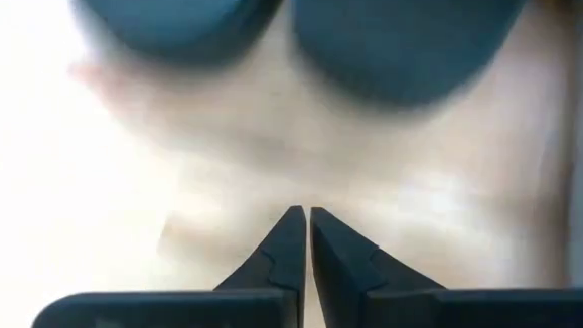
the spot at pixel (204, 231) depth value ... 0.129 m
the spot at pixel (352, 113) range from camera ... 0.133 m
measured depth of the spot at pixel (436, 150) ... 0.131 m
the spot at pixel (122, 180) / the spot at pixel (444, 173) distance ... 0.129 m
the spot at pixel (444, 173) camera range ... 0.130 m
